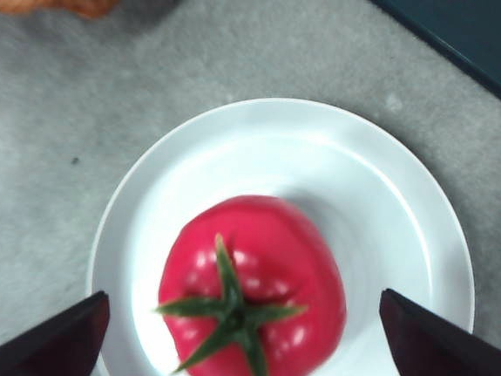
Is the plate at (x=385, y=201) beyond where the jaws end up after a 45 mm advance along their pointing direction? Yes or no?
Answer: yes
Horizontally speaking, is the plate at (x=385, y=201) right of the tool tip? Yes or no?
Answer: yes
